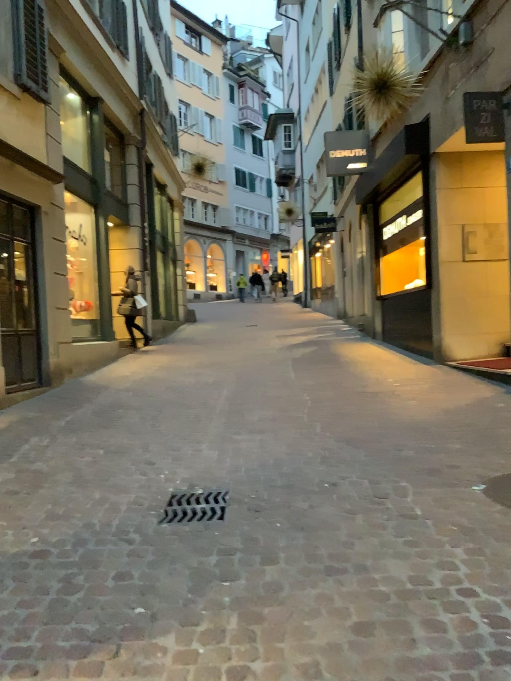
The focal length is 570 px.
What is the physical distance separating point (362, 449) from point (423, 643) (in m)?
2.21

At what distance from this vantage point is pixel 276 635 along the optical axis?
206 centimetres

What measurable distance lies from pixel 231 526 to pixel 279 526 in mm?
252

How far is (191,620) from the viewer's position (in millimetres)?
2174

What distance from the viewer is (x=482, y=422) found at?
4574 millimetres

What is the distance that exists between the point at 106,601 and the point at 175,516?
2.76 feet

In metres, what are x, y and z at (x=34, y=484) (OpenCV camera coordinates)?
(-1.44, 0.99, 3.72)

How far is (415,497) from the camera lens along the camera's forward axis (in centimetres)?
323

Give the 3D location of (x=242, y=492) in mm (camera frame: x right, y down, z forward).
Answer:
(-74, 969, 3451)

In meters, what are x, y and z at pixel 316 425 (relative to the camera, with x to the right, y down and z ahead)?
(0.54, 0.80, 4.88)

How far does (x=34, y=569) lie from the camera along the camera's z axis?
260 cm

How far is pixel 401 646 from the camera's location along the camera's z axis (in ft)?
6.43

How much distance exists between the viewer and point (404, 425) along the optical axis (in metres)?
4.69

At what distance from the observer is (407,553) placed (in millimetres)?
2598

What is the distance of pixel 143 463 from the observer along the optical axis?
13.4ft

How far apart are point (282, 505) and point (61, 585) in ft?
4.14
